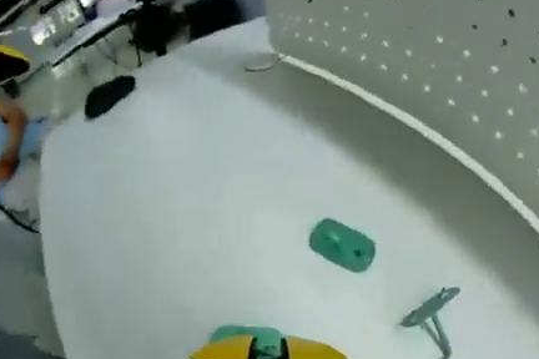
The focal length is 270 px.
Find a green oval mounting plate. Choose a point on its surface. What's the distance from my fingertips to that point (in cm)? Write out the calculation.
Where the fingertips would meet: at (290, 321), depth: about 12.8 cm
Green oval mounting plate: at (342, 243), depth: about 16.6 cm
Forward = object depth - fingertip depth = 16.6 - 12.8 = 3.8 cm
Right of the fingertips: about 3.7 cm
Down from the fingertips: about -3.6 cm
Straight-line distance = sqrt(forward^2 + right^2 + down^2) = sqrt(3.8^2 + 3.7^2 + (-3.6)^2) = 6.4 cm
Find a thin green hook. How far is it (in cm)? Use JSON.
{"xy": [433, 317], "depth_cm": 12.8}
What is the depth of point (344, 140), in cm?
23.0
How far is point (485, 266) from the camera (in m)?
0.146
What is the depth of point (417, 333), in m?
0.134
